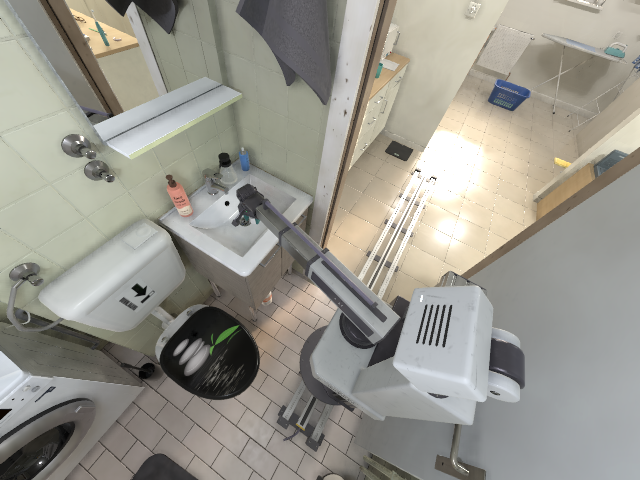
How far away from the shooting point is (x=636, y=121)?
6.890 feet

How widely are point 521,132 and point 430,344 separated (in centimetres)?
500.7

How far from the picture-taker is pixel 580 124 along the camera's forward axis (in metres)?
3.943

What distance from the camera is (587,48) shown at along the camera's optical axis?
12.330ft

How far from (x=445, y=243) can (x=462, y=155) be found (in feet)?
5.281

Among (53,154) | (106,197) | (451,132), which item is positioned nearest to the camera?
(53,154)

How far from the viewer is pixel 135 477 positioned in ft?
4.110

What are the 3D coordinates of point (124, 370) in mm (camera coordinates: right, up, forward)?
(-1185, -791, 1488)

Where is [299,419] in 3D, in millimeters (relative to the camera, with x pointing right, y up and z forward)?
(-122, -1069, 1462)

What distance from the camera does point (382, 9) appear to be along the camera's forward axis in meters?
0.656

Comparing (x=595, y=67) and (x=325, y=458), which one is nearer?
(x=325, y=458)

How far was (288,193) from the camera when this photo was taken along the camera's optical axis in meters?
1.250

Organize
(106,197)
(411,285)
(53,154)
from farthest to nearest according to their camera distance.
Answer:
(411,285) > (106,197) > (53,154)

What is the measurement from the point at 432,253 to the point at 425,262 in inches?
5.53

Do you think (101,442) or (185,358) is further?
(101,442)

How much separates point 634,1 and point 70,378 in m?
7.121

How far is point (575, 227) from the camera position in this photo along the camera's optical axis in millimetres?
659

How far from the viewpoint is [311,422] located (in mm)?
1482

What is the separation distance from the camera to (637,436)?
1.172 ft

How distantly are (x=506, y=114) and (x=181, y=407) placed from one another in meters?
5.688

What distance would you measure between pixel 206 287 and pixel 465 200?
2779mm

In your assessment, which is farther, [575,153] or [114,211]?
[575,153]

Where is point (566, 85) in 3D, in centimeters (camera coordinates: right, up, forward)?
(436.3, 273.4, 434.6)
